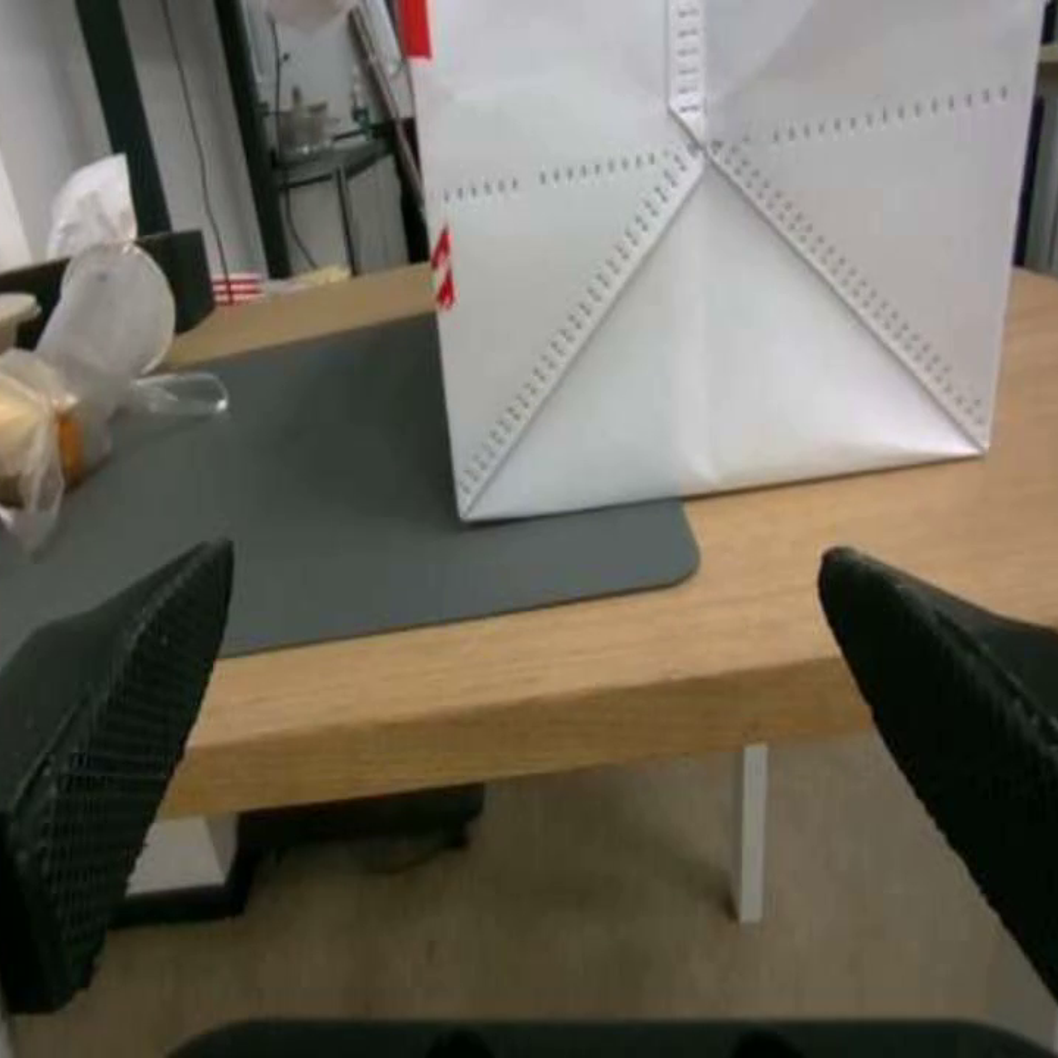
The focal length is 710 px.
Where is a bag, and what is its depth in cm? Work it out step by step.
Location: (722, 218)
Opposite edges: (432, 259), (1010, 259)
Size in the image = 1010 − 432 = 578 px
True size ≈ 18.1 cm
Depth = focal length × true size ÷ size in the image = 710 × 18.1 ÷ 578 = 22.2 cm
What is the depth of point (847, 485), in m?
0.238
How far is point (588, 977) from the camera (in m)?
0.981
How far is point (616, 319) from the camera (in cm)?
24.2
